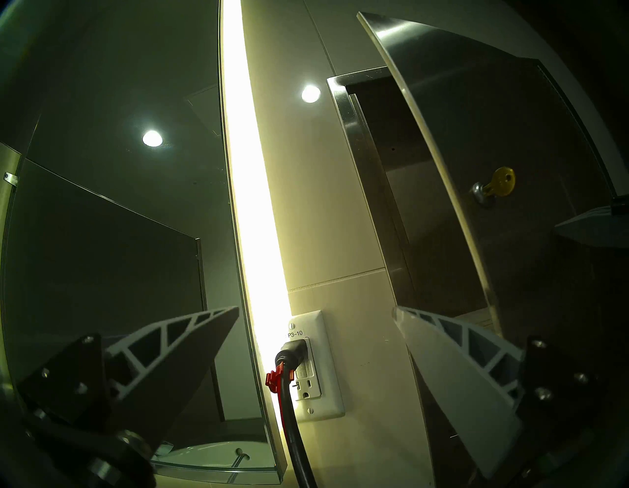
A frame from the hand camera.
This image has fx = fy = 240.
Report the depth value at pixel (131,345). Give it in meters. I'd estimate 0.063 m.
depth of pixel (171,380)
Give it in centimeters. It's 6.7 cm away.
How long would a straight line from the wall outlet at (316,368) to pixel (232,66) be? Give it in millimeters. 484 mm
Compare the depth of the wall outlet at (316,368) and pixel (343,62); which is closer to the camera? Pretty sure it's the wall outlet at (316,368).
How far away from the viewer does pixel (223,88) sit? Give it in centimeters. Close to 32.7 cm.
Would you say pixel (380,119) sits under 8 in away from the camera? Nope
